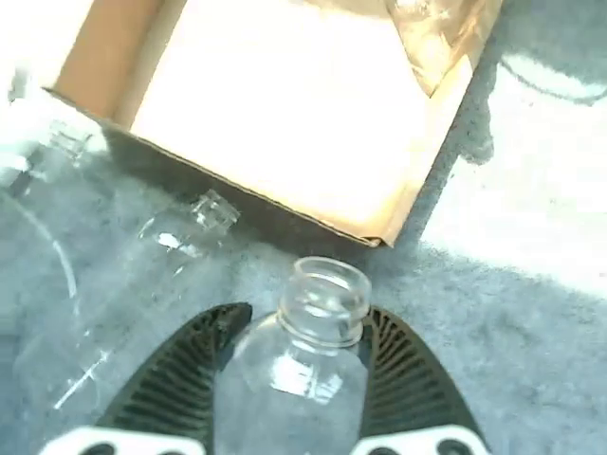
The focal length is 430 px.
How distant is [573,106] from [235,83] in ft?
0.542

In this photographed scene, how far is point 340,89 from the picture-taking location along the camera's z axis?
21.1 cm

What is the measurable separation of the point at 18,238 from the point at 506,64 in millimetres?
256

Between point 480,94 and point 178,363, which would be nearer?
point 178,363

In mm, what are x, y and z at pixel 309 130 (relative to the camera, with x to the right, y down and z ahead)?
(-2, -48, 210)

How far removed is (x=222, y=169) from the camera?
0.210m

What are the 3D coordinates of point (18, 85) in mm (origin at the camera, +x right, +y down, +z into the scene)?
(-150, -72, 217)

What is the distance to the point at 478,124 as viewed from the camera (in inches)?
8.25

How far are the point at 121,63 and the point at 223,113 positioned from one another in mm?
51

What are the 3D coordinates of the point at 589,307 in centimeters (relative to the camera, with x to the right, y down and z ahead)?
(13.1, 3.8, 20.4)

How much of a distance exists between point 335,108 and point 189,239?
0.097 meters

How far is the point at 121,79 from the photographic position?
8.11 inches

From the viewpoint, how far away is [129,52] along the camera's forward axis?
0.205m

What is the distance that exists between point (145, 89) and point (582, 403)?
0.852ft

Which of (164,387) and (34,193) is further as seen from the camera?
(34,193)

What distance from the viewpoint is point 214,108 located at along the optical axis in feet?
0.694

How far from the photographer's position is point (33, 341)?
20.9 centimetres

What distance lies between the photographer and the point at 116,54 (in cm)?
19.7

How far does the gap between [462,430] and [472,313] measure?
140 mm

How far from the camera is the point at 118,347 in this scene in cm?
20.8
